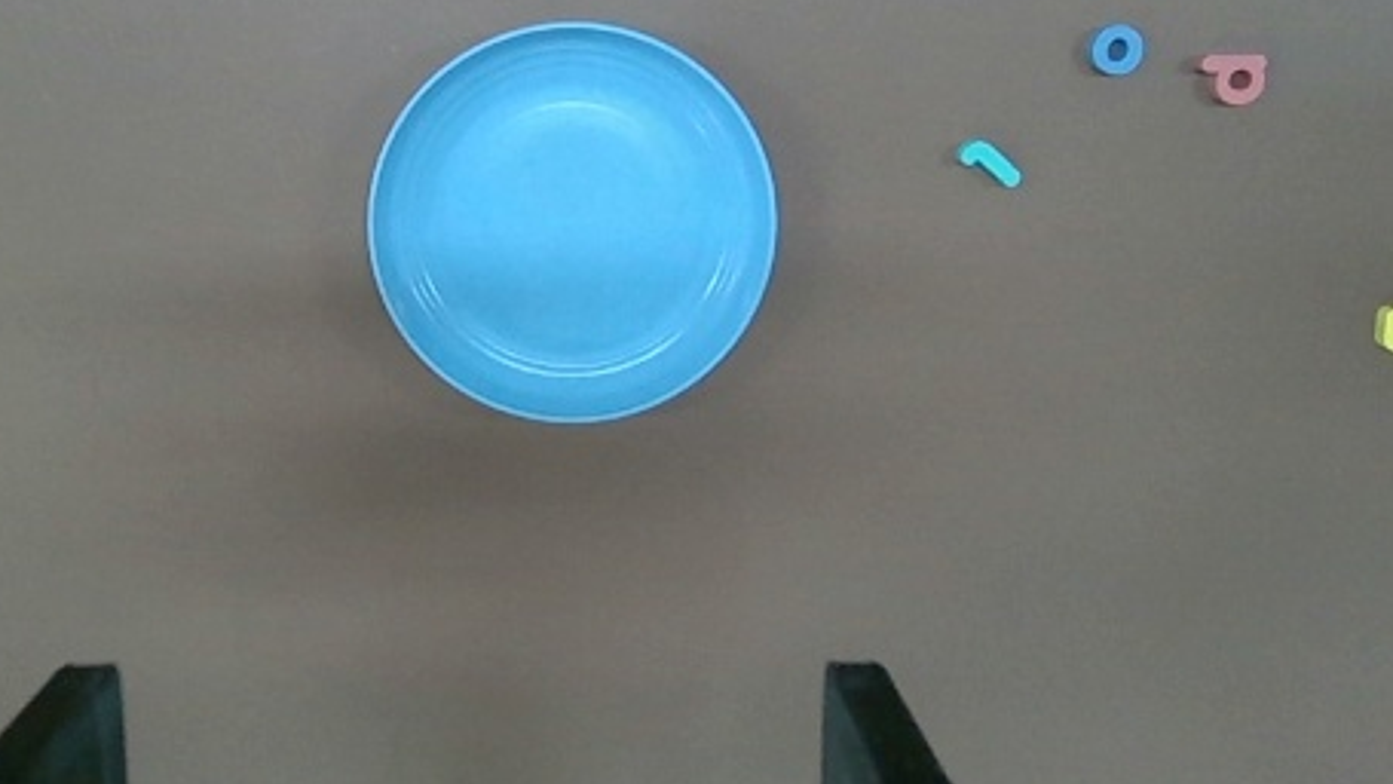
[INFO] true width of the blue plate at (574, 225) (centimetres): 19.6
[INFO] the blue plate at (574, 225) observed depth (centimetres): 59.2
